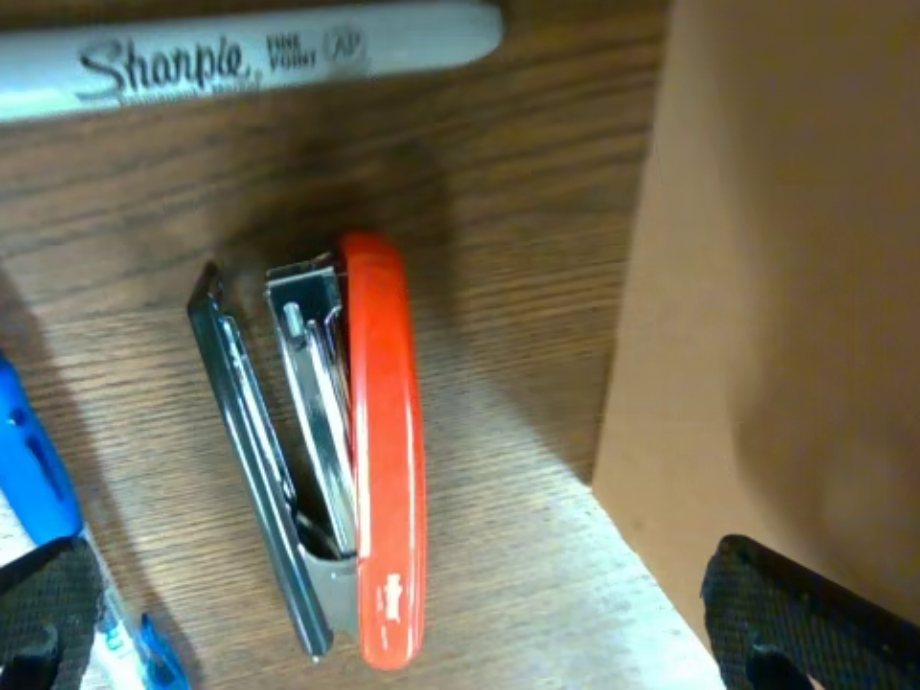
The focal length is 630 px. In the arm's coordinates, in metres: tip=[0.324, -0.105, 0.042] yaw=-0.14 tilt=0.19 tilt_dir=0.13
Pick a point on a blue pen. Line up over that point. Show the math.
Blue pen: pixel (133, 652)
Spot straight below the gripper: (374, 446)
Gap right in the picture ≈ -0.061 m
Gap up in the picture ≈ -0.064 m
Picture right, in the arm's axes = (cos(yaw), sin(yaw)) = (cos(-0.14), sin(-0.14)) = (0.990, -0.140)
Picture up, in the arm's axes = (-sin(yaw), cos(yaw)) = (0.140, 0.990)
Move = gap right * picture right + gap up * picture up = -0.061 * (0.990, -0.140) + (-0.064) * (0.140, 0.990) = (-0.069, -0.055) m
Goal = tip + move = (0.324, -0.105) + (-0.069, -0.055) = (0.255, -0.160) m
Length of the move = sqrt((-0.069)^2 + (-0.055)^2) = 0.088 m
Lined up before moving (within 0.02 m)? 0.088 >= 0.02, so no
